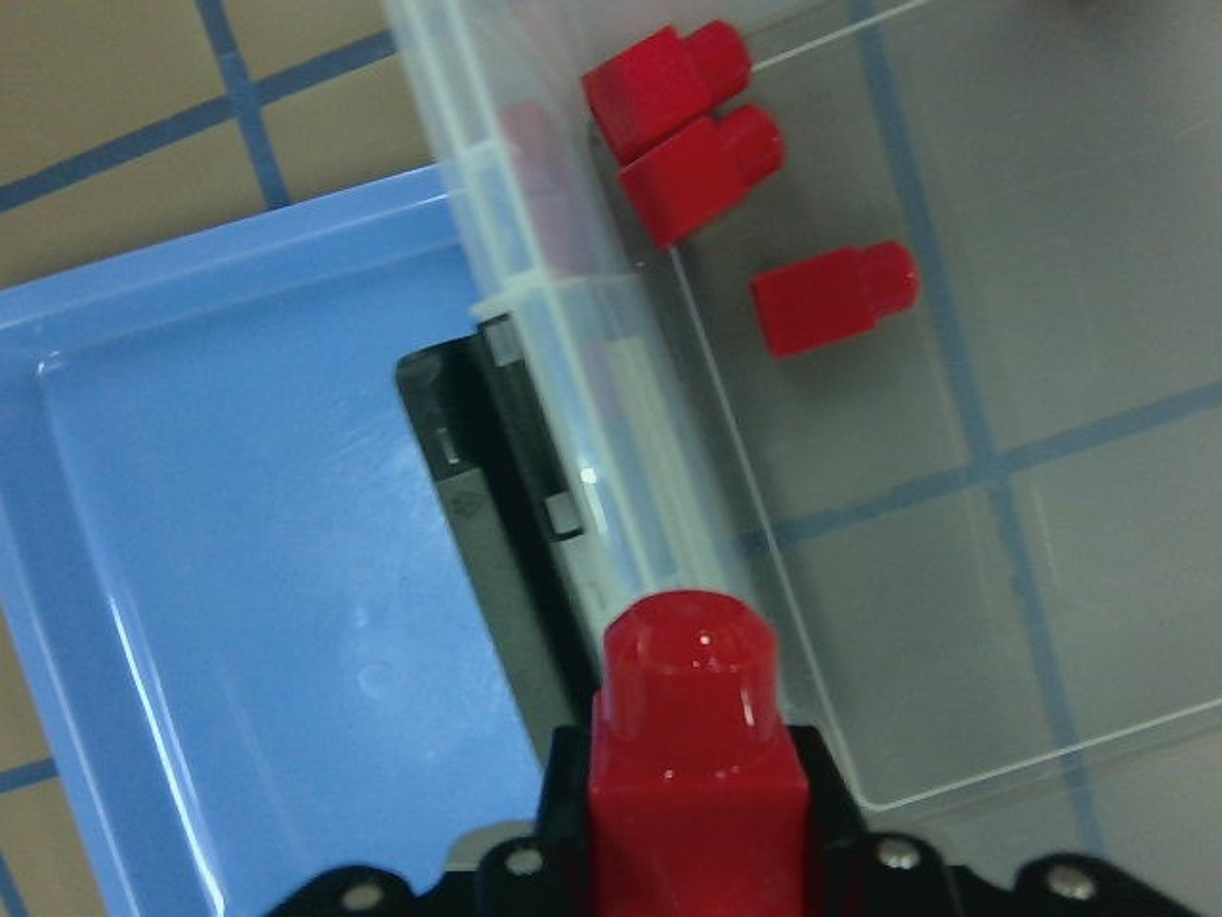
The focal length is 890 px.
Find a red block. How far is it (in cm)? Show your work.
Position in the image: (669, 81)
Edges: (598, 123), (740, 38)
Apparent span = √((740 − 598)² + (123 − 38)²) = 165 px
Real span ≈ 5.8 cm
Depth = focal length × real span / apparent span = 890 × 5.8 / 165 = 31.3 cm
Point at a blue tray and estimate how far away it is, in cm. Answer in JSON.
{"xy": [273, 696], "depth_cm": 39.3}
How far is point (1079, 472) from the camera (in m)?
0.357
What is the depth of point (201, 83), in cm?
35.8
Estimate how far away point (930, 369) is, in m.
0.354
